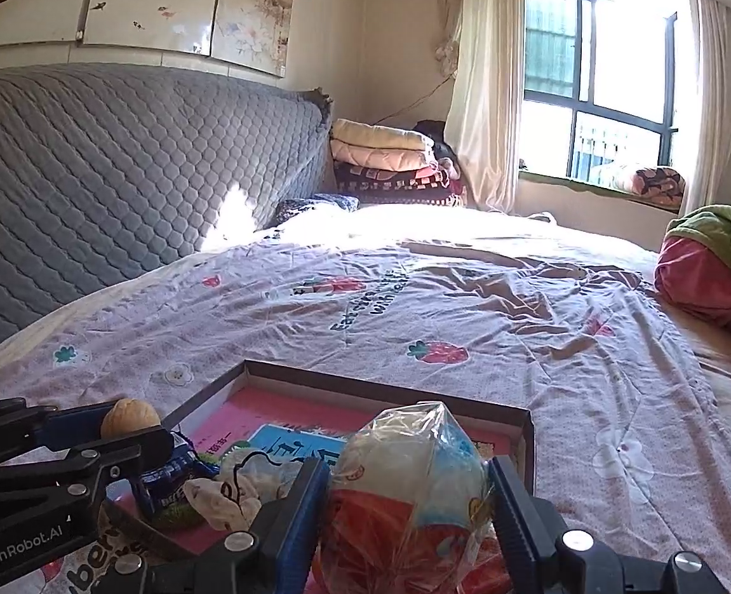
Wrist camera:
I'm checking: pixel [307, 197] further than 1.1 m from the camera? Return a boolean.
True
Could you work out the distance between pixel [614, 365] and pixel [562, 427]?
Looks like 0.169 m.
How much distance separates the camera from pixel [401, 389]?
About 0.357 m from the camera.
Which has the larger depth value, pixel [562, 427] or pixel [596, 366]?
Pixel [596, 366] is more distant.
